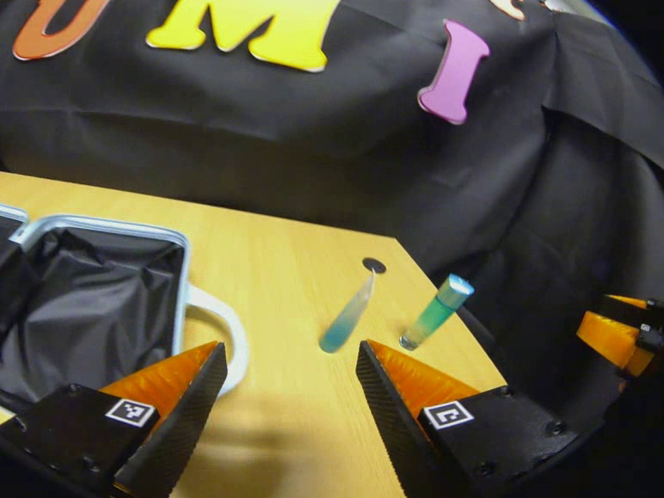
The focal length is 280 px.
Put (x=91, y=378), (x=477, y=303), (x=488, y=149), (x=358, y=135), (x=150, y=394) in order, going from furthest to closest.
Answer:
(x=477, y=303), (x=488, y=149), (x=358, y=135), (x=91, y=378), (x=150, y=394)

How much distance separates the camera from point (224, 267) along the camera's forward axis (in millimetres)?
376

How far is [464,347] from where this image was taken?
394 millimetres

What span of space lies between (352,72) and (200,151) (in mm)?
332

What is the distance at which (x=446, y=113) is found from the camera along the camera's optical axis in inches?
20.13

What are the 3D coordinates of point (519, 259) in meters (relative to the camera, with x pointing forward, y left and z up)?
(0.722, -0.595, -0.046)

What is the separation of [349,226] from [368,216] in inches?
2.08

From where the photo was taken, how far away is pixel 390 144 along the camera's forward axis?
53.4 cm

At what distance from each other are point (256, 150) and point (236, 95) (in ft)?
0.411

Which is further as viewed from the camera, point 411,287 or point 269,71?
point 411,287

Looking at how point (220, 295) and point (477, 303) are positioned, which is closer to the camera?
point (220, 295)

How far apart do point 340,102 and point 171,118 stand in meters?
0.314

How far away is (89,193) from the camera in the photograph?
374 mm

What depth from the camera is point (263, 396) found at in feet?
0.751

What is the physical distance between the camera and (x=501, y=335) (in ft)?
2.215

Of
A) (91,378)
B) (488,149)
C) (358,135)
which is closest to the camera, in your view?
(91,378)

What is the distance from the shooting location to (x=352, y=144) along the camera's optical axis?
0.511 metres

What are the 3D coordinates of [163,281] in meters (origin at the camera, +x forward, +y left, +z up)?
(0.289, 0.203, -0.049)

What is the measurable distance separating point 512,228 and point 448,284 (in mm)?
562

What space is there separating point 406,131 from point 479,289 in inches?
23.73

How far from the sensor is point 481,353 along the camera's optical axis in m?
0.391

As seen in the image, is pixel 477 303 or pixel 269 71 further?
pixel 477 303

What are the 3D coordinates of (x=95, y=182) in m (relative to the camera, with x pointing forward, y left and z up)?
(0.392, 0.477, 0.148)
